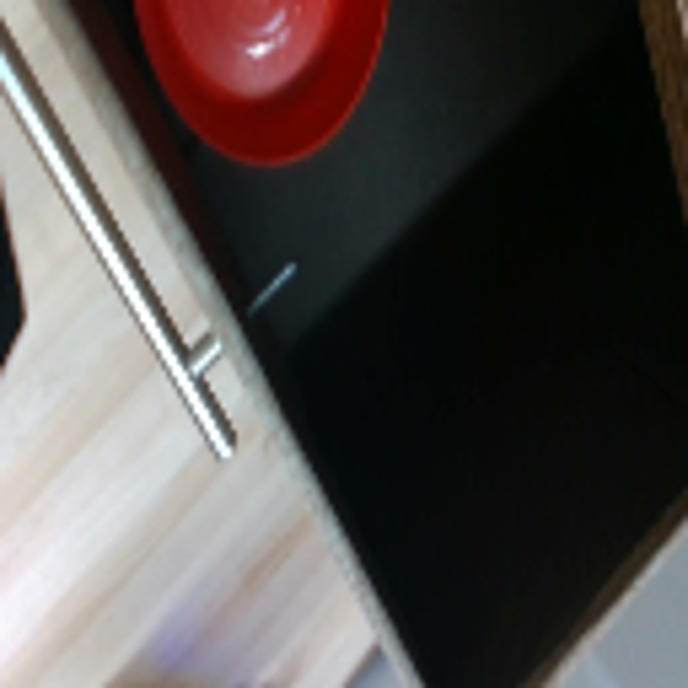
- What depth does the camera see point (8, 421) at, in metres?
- 0.562 m
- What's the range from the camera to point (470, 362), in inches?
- 14.0 in
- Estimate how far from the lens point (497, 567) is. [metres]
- 0.288 m
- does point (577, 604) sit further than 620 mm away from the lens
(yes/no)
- no
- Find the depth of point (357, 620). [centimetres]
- 72.0 cm
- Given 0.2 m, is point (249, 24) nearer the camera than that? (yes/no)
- no
